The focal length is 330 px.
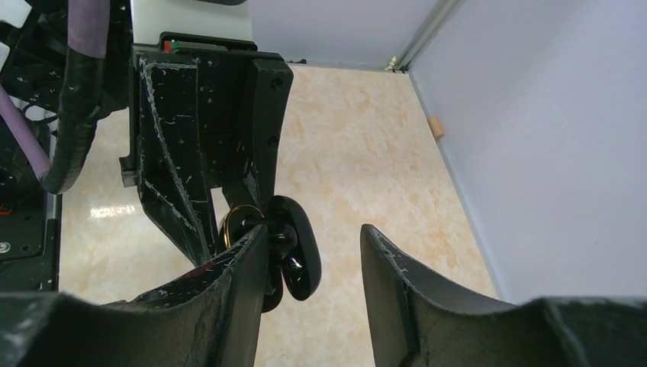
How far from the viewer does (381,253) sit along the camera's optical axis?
0.348ft

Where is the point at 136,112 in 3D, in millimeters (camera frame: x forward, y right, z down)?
(169, -96, -38)

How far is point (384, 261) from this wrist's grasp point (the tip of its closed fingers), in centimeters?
5.5

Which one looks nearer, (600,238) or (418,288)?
(418,288)

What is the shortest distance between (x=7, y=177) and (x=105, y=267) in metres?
0.154

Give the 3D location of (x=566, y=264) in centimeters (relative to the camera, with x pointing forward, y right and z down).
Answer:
(55.7, 41.4, 13.4)

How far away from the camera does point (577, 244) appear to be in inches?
21.27

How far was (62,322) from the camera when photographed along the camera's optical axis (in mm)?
34

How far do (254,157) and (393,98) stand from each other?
25.80 inches

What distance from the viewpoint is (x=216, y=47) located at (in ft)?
0.542

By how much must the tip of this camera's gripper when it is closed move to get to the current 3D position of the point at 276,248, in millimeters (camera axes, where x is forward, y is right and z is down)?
(12, -19, 10)

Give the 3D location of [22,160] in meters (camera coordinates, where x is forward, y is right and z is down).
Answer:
(0.362, -0.334, -0.027)

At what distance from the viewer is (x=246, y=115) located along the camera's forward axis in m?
0.179

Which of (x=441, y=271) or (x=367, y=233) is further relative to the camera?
(x=441, y=271)

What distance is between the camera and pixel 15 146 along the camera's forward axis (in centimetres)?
35.3

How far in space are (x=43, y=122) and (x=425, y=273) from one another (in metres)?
0.541

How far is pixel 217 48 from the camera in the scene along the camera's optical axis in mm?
161

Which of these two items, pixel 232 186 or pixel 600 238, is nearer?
pixel 232 186

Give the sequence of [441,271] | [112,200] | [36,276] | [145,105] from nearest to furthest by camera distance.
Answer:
[145,105] → [36,276] → [112,200] → [441,271]

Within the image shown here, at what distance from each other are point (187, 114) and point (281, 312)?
40.3 cm

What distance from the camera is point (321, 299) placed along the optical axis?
0.520 meters

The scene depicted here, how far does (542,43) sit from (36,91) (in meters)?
0.696

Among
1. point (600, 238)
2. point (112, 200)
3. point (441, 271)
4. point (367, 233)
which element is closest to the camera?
point (367, 233)

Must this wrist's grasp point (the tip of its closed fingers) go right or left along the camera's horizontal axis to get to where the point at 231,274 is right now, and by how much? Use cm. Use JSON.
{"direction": "left", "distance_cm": 2.1}

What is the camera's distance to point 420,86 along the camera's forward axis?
32.96 inches

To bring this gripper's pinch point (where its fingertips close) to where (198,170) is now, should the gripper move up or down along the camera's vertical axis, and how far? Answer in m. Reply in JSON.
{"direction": "up", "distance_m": 0.028}

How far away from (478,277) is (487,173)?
0.704 ft
